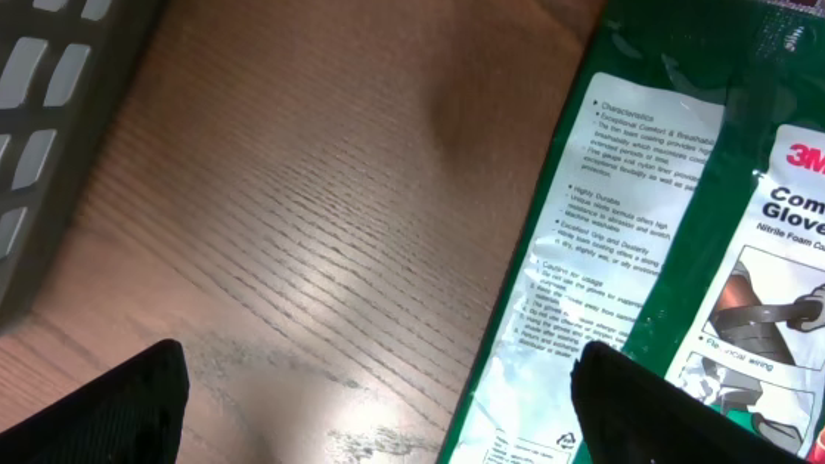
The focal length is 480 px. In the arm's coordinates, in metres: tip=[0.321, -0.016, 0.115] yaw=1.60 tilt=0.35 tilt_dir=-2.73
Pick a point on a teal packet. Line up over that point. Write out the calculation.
Teal packet: pixel (678, 263)
Going straight down, the gripper lands at: (410, 236)
Error right in the picture: about 0.107 m
Error up in the picture: about -0.002 m
Picture right, in the arm's axes = (cos(yaw), sin(yaw)) = (cos(1.60), sin(1.60)) = (-0.029, 1.000)
Picture up, in the arm's axes = (-sin(yaw), cos(yaw)) = (-1.000, -0.029)
Move = error right * picture right + error up * picture up = 0.107 * (-0.029, 1.000) + (-0.002) * (-1.000, -0.029) = (-0.001, 0.107) m
Goal = tip + move = (0.321, -0.016) + (-0.001, 0.107) = (0.320, 0.091) m
Distance to move = sqrt((-0.001)^2 + 0.107^2) = 0.107 m
Lined up before the move (within 0.02 m)? 0.107 >= 0.02, so no
